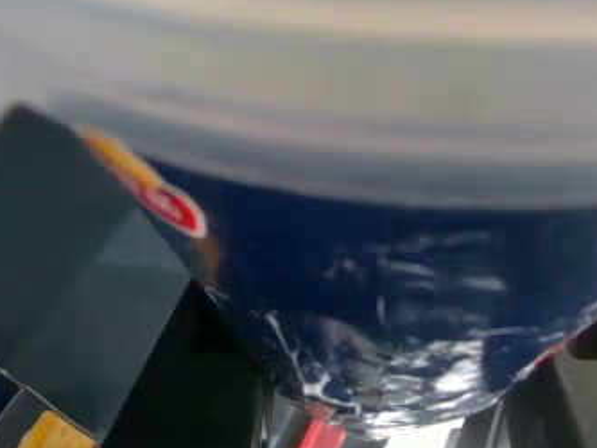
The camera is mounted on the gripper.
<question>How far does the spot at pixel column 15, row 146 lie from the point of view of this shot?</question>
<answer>347 millimeters</answer>
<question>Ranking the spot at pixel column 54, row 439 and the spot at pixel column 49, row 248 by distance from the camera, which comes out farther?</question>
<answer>the spot at pixel column 49, row 248</answer>
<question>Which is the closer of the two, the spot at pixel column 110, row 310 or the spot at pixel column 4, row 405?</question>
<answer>the spot at pixel column 4, row 405</answer>
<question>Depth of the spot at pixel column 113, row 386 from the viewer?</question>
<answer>290 millimeters</answer>
